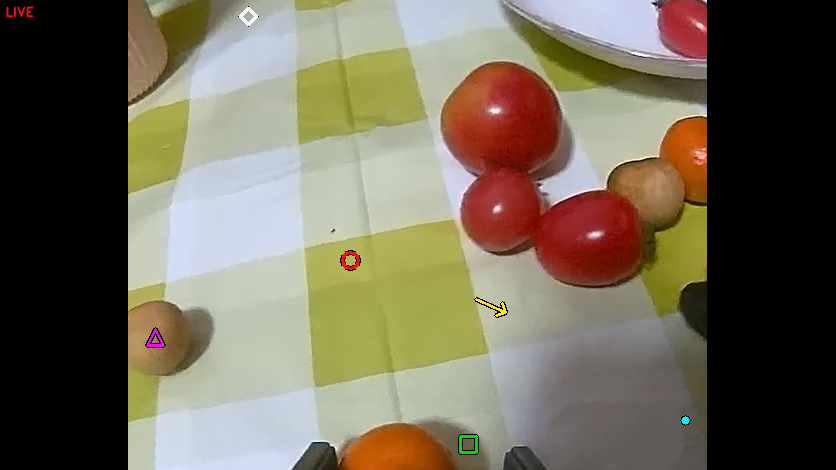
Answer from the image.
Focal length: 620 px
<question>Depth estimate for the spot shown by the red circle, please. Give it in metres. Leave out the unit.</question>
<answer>0.216</answer>
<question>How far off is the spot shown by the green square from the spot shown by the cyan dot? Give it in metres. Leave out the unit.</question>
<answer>0.065</answer>
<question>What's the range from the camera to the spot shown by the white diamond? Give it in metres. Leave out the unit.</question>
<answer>0.334</answer>
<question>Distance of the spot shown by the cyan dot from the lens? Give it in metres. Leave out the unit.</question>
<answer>0.163</answer>
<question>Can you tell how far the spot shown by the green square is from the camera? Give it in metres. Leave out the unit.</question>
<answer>0.168</answer>
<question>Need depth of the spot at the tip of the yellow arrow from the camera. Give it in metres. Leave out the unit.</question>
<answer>0.194</answer>
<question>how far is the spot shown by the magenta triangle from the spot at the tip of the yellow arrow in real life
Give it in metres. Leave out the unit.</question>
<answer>0.113</answer>
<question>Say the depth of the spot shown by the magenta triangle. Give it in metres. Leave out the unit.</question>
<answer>0.184</answer>
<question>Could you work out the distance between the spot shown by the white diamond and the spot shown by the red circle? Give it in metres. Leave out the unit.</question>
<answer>0.196</answer>
